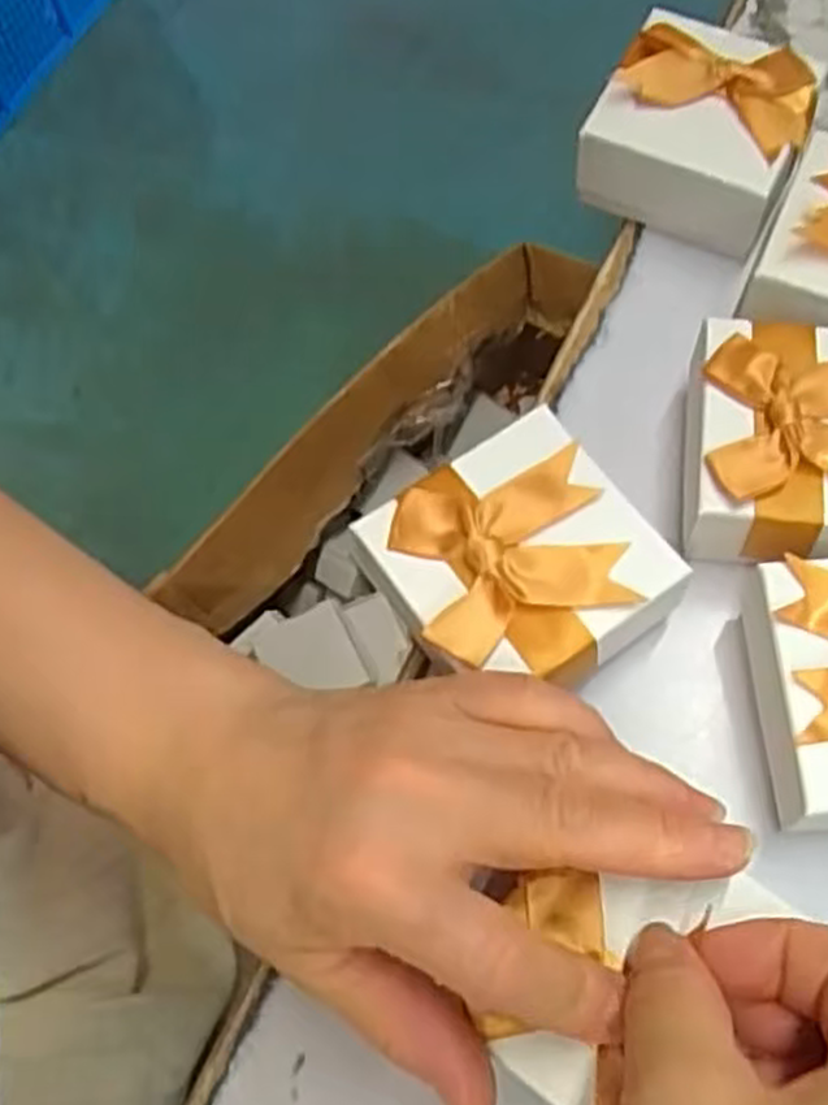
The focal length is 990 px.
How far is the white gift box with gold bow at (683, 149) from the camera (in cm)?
35.9
